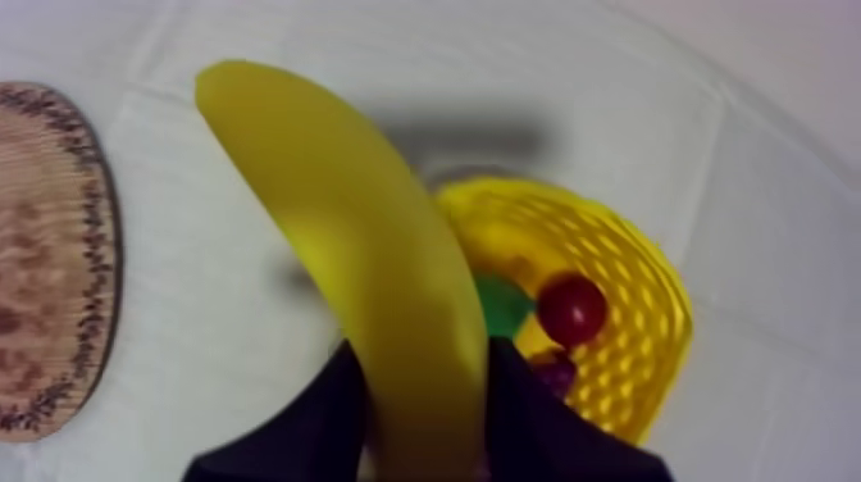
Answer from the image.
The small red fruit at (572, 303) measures 4.4 cm across.
